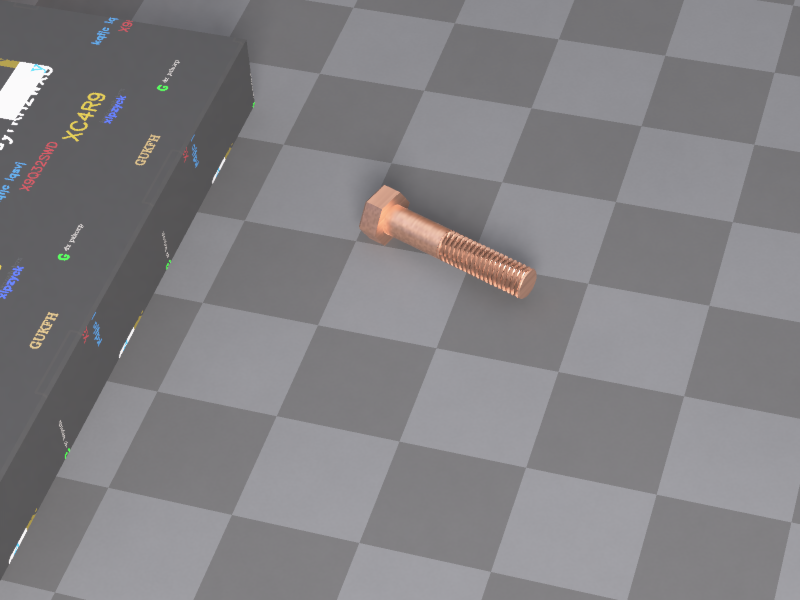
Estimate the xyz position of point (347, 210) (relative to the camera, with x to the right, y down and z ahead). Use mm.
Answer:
(-13, -22, 513)

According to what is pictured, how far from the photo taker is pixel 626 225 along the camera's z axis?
505 mm

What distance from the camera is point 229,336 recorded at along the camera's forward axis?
48.5cm

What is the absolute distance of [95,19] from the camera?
1.752ft

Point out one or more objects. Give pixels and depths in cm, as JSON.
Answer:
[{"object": "bolt", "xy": [442, 243], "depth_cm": 49.1}]

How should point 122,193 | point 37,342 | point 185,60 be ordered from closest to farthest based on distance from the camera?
point 37,342 → point 122,193 → point 185,60

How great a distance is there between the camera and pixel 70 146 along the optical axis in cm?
50.0

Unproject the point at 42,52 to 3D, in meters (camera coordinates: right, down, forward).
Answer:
(-0.092, -0.064, 0.525)

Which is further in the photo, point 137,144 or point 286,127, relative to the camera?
point 286,127

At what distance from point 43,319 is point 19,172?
51 mm

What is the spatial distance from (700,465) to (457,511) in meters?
0.055

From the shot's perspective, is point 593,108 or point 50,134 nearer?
point 50,134

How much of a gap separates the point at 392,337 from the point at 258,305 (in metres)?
0.034

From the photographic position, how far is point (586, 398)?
46.6 centimetres

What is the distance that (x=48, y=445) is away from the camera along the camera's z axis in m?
0.450

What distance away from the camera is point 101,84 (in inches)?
20.29

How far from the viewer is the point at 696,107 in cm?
53.4

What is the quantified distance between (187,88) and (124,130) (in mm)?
21
